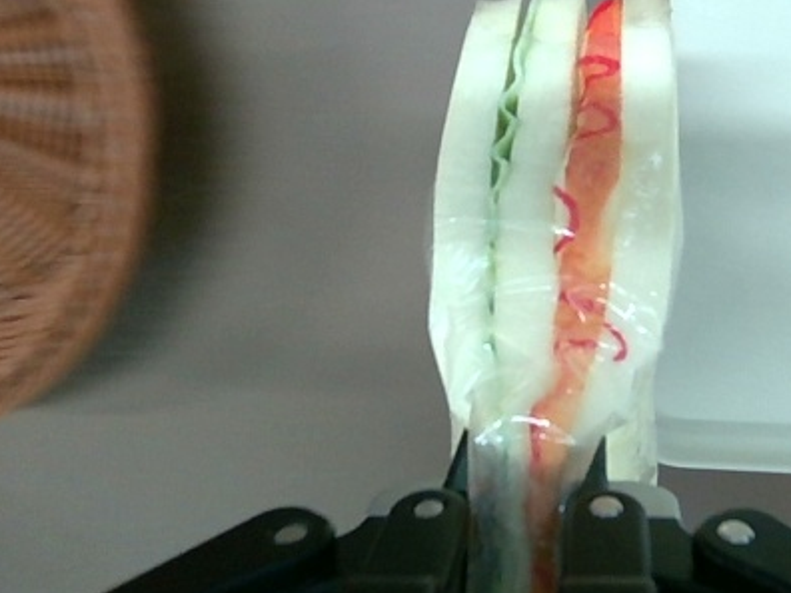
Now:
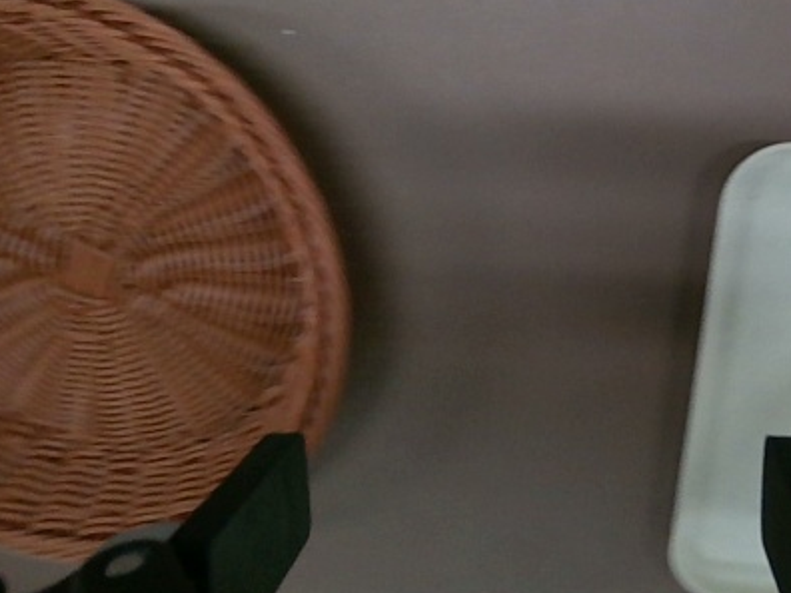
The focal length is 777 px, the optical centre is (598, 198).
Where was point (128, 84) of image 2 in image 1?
out of view
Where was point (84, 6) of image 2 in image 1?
out of view
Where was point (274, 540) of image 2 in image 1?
on the gripper
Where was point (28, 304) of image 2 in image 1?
out of view
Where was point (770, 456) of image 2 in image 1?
on the gripper
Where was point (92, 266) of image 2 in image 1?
out of view
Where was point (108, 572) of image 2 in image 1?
on the gripper
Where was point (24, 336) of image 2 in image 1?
out of view
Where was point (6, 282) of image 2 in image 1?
out of view
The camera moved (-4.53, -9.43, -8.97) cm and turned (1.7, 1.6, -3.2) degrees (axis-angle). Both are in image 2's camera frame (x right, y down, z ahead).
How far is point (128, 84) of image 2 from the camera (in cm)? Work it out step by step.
Match in image 1: out of view, so can't triangulate
Depth by eye ≈ 37.8 cm
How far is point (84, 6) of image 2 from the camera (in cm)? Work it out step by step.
Match in image 1: out of view, so can't triangulate
Depth by eye ≈ 32.7 cm
